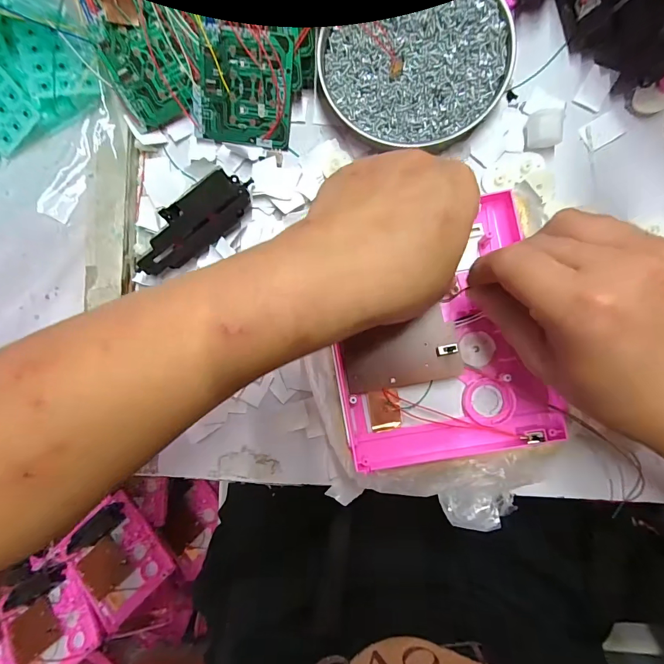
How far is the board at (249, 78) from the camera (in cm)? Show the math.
Opposite edges: (243, 27), (243, 145)
Actual size ~ 8.7 cm
Size in pixels = 145 - 27 = 118 px
Focal length ~ 380 px
Depth = focal length * actual size / size in pixels = 380 * 8.7 / 118 = 28.0 cm
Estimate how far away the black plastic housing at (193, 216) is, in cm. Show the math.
Opposite edges: (136, 265), (251, 180)
Actual size ~ 10.5 cm
Size in pixels = sqrt((251 - 136)**2 + (265 - 180)**2) = 143 px
Depth = focal length * actual size / size in pixels = 380 * 10.5 / 143 = 27.9 cm
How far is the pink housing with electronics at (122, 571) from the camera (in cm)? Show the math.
Opposite edges: (83, 520), (144, 600)
Actual size ~ 16.6 cm
Size in pixels = sqrt((144 - 83)**2 + (600 - 520)**2) = 101 px
Depth = focal length * actual size / size in pixels = 380 * 16.6 / 101 = 62.5 cm
